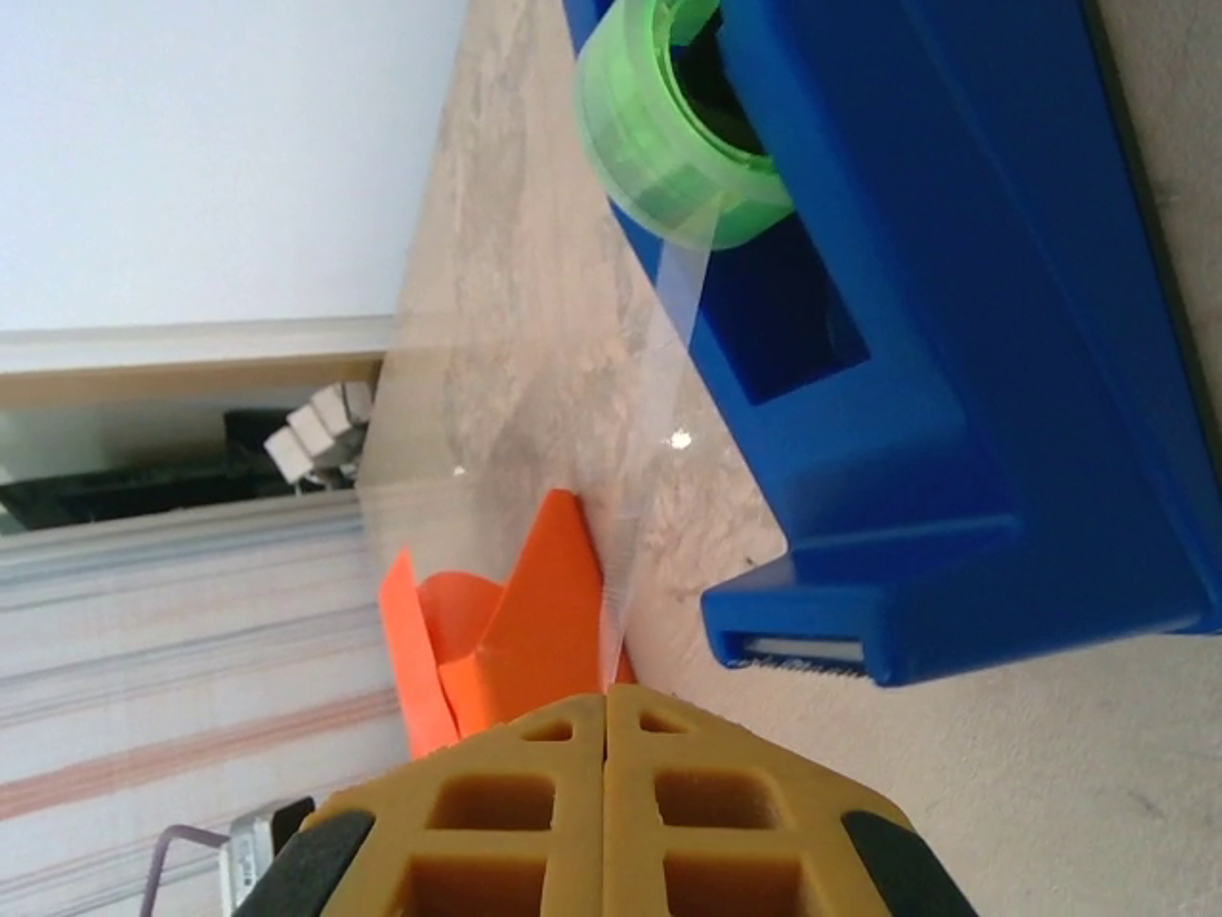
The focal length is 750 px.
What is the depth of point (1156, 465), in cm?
10.6
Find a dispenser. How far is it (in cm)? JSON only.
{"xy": [955, 362], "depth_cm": 9.9}
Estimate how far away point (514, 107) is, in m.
0.348
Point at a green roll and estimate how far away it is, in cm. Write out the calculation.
Position in the image: (674, 125)
Edges: (606, 189), (753, 135)
Span in pixels = sqrt((753 - 606)**2 + (189 - 135)**2) = 157 px
True span ~ 2.3 cm
Depth = focal length * true span / span in pixels = 750 * 2.3 / 157 = 11.0 cm
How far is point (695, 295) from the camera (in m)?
0.126
